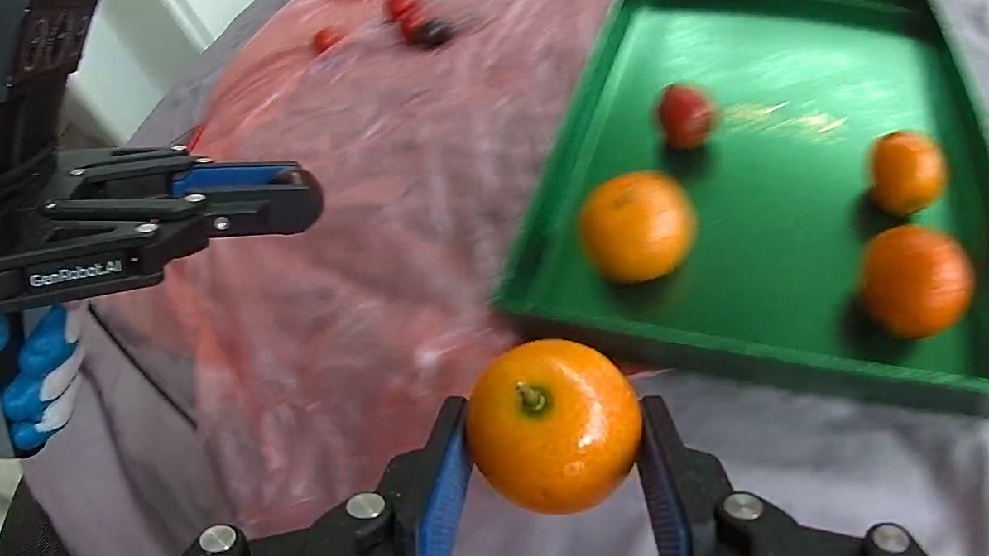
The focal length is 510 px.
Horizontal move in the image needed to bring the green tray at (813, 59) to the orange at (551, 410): left.
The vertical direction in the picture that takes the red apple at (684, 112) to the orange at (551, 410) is down.
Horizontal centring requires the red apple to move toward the left.
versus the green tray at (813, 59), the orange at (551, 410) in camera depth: closer
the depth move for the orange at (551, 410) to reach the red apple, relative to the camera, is farther
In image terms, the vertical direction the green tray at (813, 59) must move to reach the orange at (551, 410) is down.
